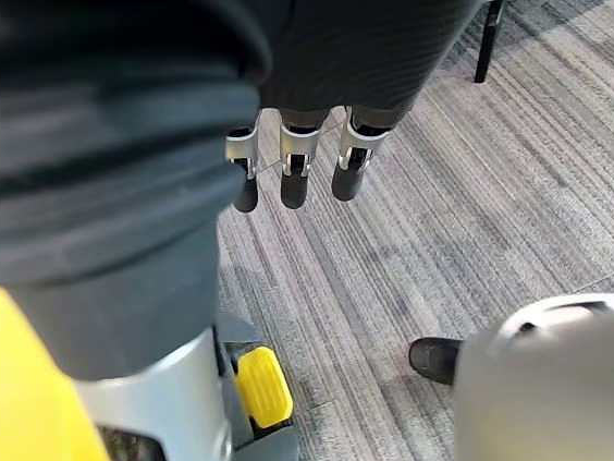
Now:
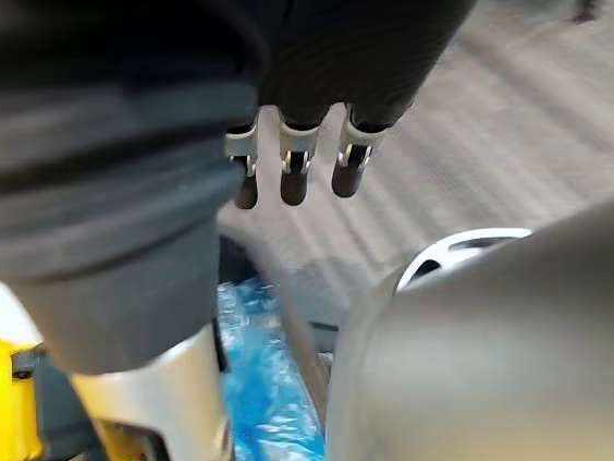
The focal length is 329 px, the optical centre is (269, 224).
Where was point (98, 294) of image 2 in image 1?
on the gripper
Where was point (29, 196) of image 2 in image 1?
on the gripper
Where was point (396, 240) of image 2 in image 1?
[305, 256]
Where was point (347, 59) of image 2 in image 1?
on the gripper
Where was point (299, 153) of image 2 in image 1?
on the gripper
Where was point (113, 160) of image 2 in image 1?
on the gripper
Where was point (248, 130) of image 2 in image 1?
on the gripper
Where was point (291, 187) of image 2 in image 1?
on the gripper
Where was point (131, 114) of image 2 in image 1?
on the gripper
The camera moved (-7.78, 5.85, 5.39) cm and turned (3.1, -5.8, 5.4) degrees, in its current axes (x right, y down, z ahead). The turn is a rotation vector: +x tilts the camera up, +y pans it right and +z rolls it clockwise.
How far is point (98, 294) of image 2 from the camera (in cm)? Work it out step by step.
Same point in image 1: it moves with the camera, so can't triangulate
Depth ≈ 5.3 cm
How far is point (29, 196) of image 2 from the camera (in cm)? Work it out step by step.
Same point in image 1: it moves with the camera, so can't triangulate
Depth ≈ 4.5 cm
